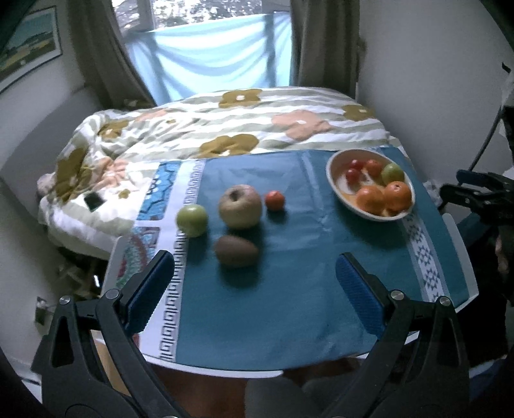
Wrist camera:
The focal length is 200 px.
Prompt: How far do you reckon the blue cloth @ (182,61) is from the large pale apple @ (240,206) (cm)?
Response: 154.6

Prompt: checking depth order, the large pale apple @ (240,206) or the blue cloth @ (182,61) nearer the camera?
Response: large pale apple

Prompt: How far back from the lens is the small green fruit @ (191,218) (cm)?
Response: 30.0

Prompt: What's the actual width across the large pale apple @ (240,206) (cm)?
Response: 6.7

